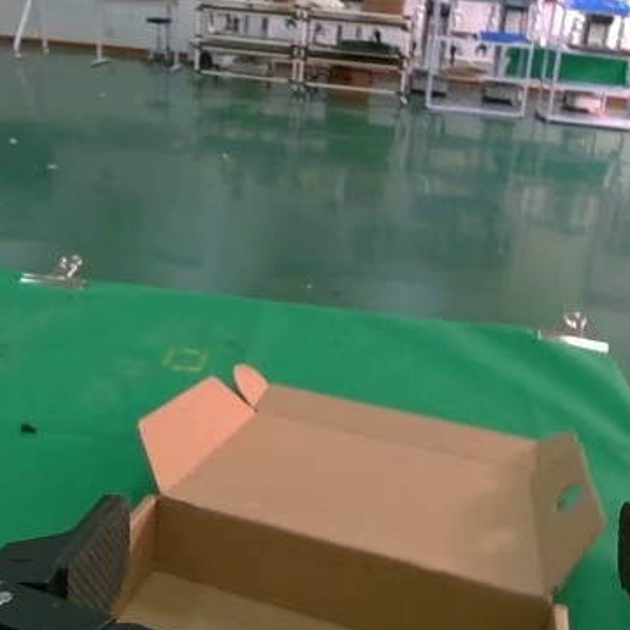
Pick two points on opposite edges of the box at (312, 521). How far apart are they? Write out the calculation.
Actual size ≈ 25.2 cm
Edge pixels: (156, 497), (578, 563)
Size in pixels = √((578 − 156)² + (563 − 497)²) = 427 px
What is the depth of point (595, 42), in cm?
528.9
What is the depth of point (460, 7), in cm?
553.7
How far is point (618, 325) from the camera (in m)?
2.316
